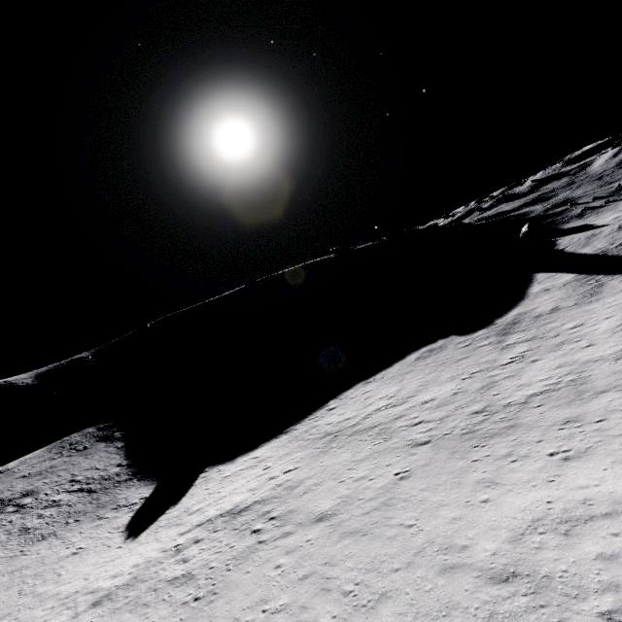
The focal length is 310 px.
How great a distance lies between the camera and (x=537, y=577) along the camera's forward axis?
816 centimetres

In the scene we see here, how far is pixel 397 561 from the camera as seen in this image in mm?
10500

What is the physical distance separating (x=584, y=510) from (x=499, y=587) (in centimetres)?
366

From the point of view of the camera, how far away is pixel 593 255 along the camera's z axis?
3831cm

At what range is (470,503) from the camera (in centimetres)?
1156

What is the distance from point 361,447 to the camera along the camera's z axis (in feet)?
65.9

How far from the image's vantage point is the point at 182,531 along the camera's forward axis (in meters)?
20.7

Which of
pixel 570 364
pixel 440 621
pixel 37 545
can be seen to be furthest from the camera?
pixel 37 545

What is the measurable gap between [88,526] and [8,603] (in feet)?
24.3

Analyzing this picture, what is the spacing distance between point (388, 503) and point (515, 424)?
24.5 ft

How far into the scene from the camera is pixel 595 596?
7254 millimetres

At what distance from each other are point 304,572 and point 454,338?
28506 millimetres

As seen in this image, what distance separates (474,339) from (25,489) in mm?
51975

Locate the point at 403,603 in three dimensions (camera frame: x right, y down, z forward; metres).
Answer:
(2.70, 8.49, 9.04)

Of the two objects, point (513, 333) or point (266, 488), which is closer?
point (266, 488)

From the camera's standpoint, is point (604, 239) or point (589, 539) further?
point (604, 239)

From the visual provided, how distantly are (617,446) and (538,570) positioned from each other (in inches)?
242

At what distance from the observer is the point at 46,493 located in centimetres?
3375

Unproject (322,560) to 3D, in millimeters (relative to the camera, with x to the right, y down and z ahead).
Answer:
(432, 9631, 12016)

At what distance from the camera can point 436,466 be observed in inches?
574

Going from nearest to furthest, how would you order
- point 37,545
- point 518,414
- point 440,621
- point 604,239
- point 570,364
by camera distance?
point 440,621 → point 518,414 → point 570,364 → point 37,545 → point 604,239

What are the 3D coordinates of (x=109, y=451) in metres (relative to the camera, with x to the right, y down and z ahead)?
(-26.46, 18.43, 40.81)

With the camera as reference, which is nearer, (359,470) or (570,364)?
(359,470)
